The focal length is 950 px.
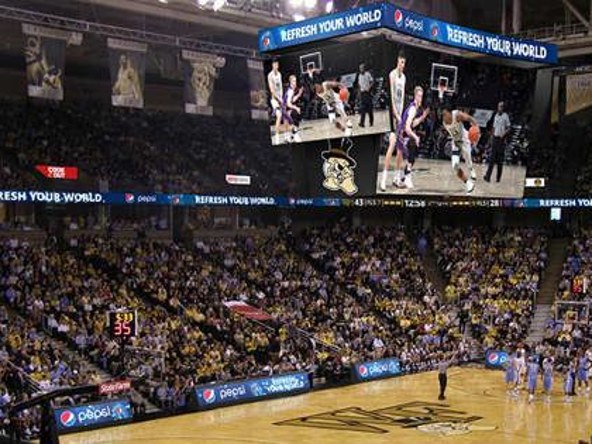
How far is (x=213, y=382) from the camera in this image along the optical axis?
29.6 meters

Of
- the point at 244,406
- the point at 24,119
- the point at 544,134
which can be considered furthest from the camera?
the point at 544,134

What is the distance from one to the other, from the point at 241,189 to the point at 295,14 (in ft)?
32.3

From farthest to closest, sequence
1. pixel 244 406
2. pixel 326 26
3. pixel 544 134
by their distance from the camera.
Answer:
pixel 544 134 > pixel 244 406 > pixel 326 26

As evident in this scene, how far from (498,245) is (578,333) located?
998 cm

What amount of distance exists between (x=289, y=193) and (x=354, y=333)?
30.9ft

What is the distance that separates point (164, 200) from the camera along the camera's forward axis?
127 feet

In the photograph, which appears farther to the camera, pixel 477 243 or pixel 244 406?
pixel 477 243

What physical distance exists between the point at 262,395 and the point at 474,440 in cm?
908

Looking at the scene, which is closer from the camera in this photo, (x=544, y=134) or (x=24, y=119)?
(x=24, y=119)

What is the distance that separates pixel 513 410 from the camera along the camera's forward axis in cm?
2756

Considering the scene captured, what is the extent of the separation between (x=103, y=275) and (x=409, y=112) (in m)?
15.9

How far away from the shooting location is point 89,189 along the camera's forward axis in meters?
37.5

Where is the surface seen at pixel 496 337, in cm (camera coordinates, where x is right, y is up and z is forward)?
(833, -479, 3900)

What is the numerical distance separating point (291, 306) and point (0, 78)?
53.3ft

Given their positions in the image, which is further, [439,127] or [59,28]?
[59,28]

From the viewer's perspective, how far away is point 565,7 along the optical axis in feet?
138

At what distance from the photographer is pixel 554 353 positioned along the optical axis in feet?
117

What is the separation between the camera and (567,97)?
41.3 m

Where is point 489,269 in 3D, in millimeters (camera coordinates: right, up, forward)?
(9037, -2236, 43881)

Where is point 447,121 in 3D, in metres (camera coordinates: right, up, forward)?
(4.10, 2.71, 25.51)

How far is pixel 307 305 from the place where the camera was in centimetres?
3929

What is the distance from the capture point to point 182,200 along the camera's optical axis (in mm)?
39327
